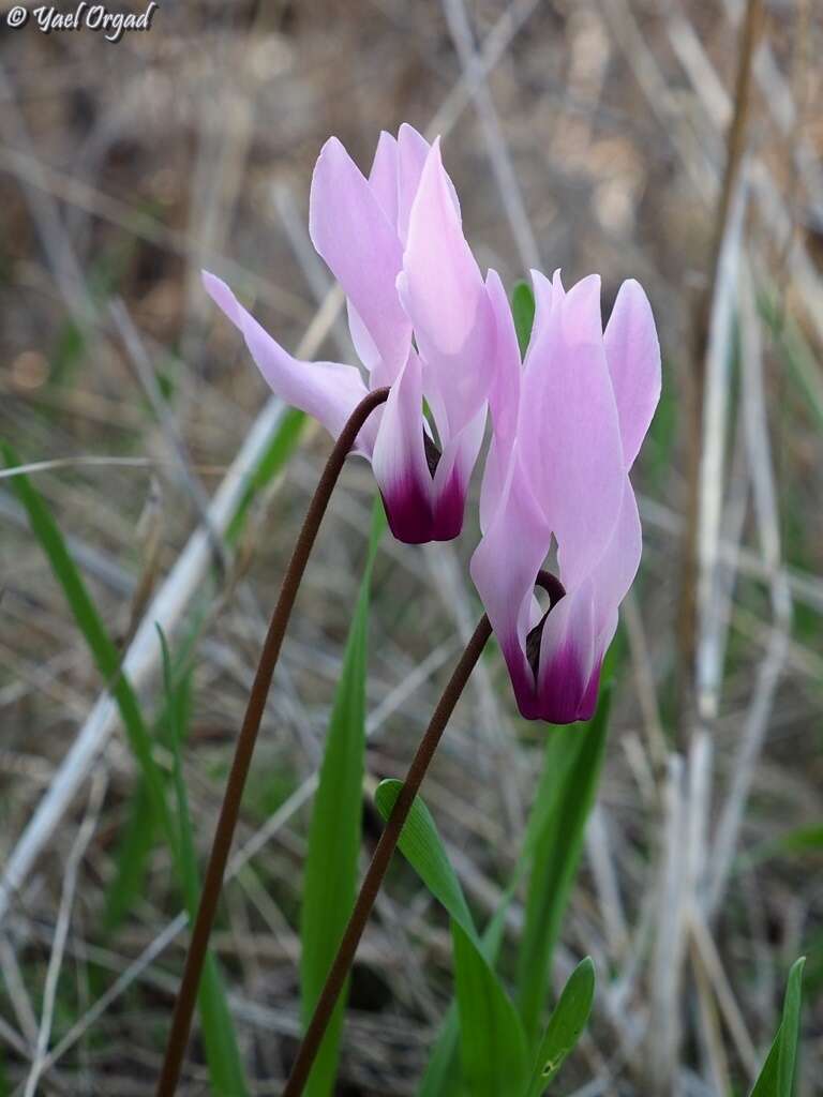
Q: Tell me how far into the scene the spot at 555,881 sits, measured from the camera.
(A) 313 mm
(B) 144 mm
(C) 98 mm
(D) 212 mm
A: D
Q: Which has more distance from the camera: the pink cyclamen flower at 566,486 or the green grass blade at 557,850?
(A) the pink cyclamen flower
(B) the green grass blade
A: B
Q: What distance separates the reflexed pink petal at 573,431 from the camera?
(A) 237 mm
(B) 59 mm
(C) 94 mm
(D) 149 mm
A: D
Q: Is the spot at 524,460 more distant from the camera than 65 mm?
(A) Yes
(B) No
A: A
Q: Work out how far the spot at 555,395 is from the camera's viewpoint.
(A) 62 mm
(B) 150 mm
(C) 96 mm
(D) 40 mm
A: B
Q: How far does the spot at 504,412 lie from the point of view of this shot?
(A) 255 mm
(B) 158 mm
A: B
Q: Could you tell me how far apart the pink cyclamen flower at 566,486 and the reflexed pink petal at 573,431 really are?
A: 5 mm
